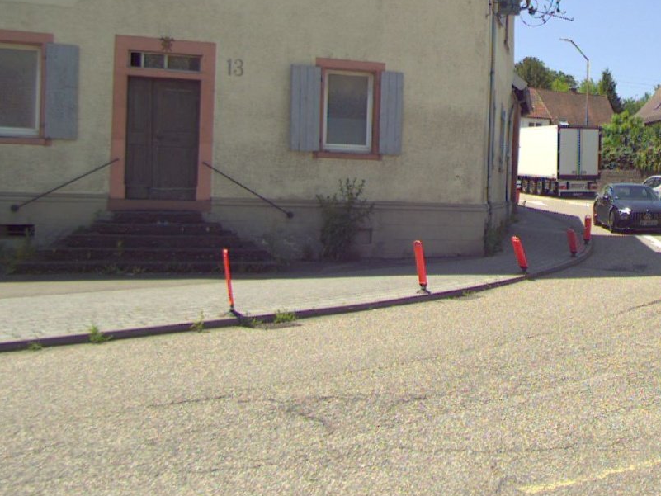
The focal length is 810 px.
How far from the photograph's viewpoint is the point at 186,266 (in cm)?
1313

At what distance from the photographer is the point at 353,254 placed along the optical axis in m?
15.1

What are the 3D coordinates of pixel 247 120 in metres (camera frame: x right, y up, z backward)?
(-1.42, 2.19, -14.68)

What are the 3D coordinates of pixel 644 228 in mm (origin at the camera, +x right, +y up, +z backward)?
(9205, 517, -22829)

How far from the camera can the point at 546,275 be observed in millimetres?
13099

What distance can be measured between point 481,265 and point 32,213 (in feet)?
24.2

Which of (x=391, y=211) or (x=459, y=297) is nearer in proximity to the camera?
(x=459, y=297)

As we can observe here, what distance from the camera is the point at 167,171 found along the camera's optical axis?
48.3 ft

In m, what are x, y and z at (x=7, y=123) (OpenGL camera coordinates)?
(-5.17, 1.99, -14.25)

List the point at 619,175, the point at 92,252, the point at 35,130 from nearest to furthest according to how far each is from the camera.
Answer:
1. the point at 92,252
2. the point at 35,130
3. the point at 619,175

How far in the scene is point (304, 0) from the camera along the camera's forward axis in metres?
14.7

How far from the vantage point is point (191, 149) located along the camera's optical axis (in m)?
14.7

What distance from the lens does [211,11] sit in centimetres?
1442

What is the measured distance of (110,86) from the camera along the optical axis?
46.9 feet

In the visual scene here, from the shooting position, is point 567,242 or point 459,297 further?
point 567,242

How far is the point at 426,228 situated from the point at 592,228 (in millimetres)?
9523

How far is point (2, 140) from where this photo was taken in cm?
1409

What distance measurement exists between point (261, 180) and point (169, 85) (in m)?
2.21

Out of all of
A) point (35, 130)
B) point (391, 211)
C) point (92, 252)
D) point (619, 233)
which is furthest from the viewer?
point (619, 233)

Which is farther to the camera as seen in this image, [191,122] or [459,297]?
[191,122]

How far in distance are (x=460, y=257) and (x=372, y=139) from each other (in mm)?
2647

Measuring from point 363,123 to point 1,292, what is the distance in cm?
701

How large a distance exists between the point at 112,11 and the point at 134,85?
1.21m
